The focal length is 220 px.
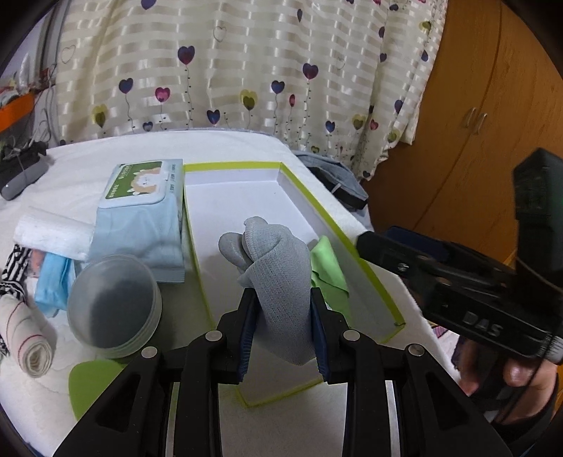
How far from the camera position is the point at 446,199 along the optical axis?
669mm

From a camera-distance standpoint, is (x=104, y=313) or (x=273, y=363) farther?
(x=273, y=363)

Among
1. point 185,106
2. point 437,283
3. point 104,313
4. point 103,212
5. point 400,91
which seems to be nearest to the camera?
point 437,283

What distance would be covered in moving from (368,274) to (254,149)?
1.128ft

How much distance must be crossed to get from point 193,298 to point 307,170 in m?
0.33

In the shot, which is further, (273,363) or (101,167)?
(101,167)

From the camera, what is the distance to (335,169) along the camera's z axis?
704mm

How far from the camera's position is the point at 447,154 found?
0.62 m

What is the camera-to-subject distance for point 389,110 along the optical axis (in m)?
0.69

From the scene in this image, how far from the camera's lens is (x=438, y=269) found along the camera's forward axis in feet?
0.29

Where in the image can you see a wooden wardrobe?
[493,116]

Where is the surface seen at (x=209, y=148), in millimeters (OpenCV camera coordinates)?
(-140, -174, 379)

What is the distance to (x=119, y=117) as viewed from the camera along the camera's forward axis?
1.365 ft

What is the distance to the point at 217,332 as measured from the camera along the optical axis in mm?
76

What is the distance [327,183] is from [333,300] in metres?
0.52

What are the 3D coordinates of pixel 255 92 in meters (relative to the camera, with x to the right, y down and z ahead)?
(-0.081, -0.465, 0.578)

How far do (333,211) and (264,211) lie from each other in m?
0.11

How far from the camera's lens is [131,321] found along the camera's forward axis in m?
0.11
